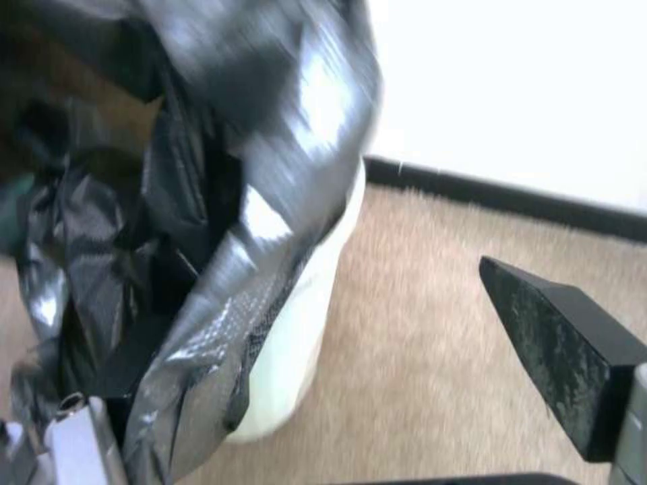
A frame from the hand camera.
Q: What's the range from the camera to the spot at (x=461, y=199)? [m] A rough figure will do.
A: 0.74 m.
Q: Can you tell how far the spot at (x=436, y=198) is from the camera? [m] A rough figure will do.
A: 0.73 m.
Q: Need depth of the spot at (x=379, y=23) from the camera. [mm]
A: 574 mm.
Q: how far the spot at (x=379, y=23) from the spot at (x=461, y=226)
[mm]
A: 354 mm.
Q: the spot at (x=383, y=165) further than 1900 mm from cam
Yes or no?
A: No.
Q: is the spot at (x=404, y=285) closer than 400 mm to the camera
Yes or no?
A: No.
